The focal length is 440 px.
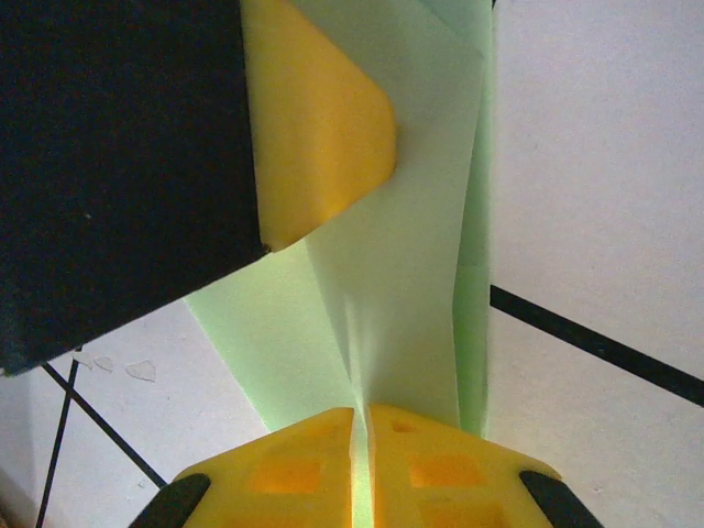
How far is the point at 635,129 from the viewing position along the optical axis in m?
0.07

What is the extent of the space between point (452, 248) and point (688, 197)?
4.0 centimetres

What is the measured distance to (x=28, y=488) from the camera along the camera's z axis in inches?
7.11

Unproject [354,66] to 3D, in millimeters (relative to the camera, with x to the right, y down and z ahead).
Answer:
(1, -33, 70)

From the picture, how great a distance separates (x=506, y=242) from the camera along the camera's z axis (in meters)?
0.08

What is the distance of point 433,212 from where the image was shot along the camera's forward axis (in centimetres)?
9.0

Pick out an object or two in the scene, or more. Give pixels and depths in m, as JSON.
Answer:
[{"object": "paper", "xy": [407, 275], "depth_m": 0.094}]

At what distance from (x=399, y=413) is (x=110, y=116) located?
6.8 cm

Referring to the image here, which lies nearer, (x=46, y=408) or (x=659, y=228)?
(x=659, y=228)

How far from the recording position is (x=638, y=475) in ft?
0.24

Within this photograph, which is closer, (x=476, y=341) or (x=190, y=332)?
(x=476, y=341)

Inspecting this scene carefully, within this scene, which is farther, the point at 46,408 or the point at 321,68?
the point at 46,408

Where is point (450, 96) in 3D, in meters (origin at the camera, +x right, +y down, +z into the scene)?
(0.020, -0.035, 0.087)

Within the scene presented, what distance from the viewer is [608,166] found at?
0.07 m

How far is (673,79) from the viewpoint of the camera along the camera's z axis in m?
0.07

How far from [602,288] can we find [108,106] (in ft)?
0.26

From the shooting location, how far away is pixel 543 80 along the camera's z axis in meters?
0.08

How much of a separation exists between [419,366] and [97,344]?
0.390 feet
